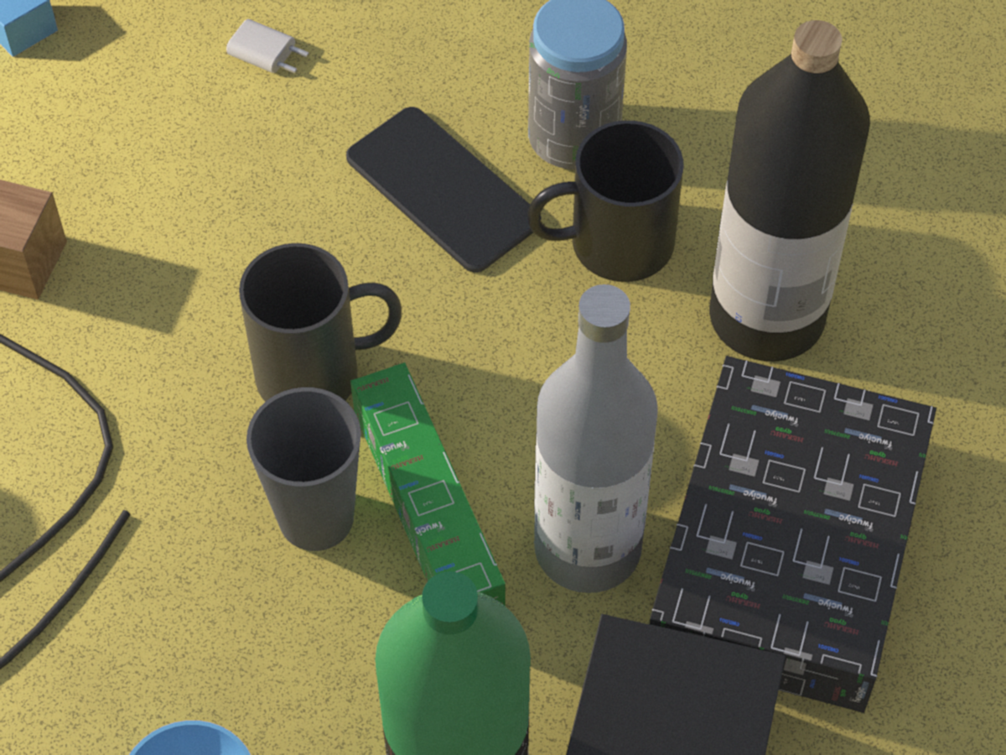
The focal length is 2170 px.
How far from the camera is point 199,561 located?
4.998 feet

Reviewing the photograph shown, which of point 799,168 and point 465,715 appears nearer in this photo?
point 465,715

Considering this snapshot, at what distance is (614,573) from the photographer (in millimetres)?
1494

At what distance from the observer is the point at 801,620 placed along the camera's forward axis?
143.6cm

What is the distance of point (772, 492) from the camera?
4.880 feet

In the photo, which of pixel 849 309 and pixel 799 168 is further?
pixel 849 309

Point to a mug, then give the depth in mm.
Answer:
(624, 177), 1663 mm

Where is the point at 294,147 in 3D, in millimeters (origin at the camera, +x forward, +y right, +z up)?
(1718, -165, 182)

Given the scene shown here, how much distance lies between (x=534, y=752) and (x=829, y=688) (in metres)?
0.201

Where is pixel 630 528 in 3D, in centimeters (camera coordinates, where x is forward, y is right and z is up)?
(145.0, 8.5, -10.0)

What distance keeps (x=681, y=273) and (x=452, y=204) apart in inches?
7.26

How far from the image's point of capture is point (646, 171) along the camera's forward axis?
5.414ft

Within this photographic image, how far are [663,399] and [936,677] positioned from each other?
28.3 cm

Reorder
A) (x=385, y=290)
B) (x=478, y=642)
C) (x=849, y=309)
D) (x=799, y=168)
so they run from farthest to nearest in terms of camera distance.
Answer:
(x=849, y=309), (x=385, y=290), (x=799, y=168), (x=478, y=642)

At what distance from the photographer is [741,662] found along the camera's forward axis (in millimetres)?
1390

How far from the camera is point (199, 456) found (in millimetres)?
1568

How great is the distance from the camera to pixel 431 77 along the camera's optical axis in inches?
69.09

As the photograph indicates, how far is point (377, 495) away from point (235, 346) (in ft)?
0.549

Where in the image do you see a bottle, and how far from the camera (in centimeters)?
(594,453), 135.0 centimeters
